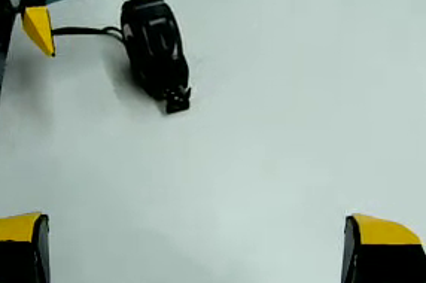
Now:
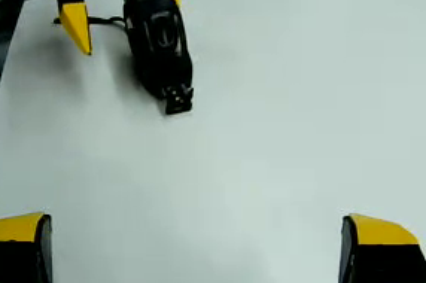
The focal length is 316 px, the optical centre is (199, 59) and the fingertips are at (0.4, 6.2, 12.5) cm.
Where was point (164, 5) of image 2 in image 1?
[160, 12]
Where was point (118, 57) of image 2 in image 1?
[115, 63]
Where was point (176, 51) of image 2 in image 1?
[173, 54]
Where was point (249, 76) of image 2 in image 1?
[240, 77]
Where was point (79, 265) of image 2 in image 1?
[78, 267]
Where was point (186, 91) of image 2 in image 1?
[183, 91]
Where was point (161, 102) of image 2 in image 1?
[161, 102]
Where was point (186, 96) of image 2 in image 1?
[185, 95]
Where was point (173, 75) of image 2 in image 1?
[171, 77]
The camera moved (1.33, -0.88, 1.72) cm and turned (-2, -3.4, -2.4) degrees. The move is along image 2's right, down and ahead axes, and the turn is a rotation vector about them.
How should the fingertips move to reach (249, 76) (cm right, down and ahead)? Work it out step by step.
In image 1: (240, 77)
Lens distortion: small
Corrected for the turn = (240, 77) rotated by (2, 3.4, 2.4) degrees = (259, 68)
Disparity in x = 259 - 249 = 10 px
Pixels from centre = 259 - 199 = 60 px
Depth = (focal length * move right - pixels from centre * move ahead) / disparity = (316 * 1.33 - 60 * 1.72) / 10 = (420.28 - 103.2) / 10 = 317.08 / 10 = 31.7 cm
Right of the camera = (x - centre x) * depth / focal length = (249 - 199) * 31.7 / 316 = 5.0 cm
Down from the camera = (y - centre y) * depth / focal length = (76 - 59) * 31.7 / 316 = 1.7 cm
Offset = (right, down, depth) - fingertips = (5.0, 1.7, 31.7) - (0.4, 6.2, 12.5) = (4.6, -4.5, 19.2) cm
Between the fingers? no
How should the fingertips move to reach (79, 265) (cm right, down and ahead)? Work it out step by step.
In image 1: (78, 267)
Lens distortion: too large to triangulate
Estimated depth ≈ 16.4 cm
Right of the camera ≈ -7.8 cm
Down from the camera ≈ 13.5 cm
Offset = (right, down, depth) - fingertips = (-7.8, 13.5, 16.4) - (0.4, 6.2, 12.5) = (-8.2, 7.3, 3.9) cm
Between the fingers? no
